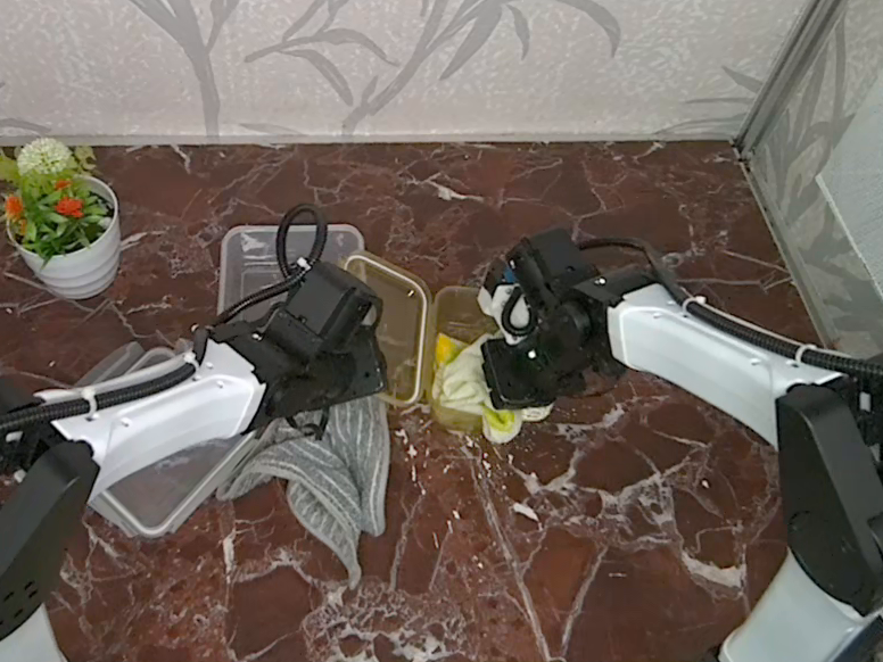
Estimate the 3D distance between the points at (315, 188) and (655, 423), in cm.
52.5
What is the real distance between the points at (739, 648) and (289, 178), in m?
0.766
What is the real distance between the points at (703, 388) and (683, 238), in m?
0.583
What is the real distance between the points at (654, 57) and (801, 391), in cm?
76.9
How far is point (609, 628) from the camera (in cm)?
81.6
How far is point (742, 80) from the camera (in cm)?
119.1
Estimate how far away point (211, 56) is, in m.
1.160
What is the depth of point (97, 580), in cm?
84.7
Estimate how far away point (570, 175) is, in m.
1.202
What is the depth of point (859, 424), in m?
0.527
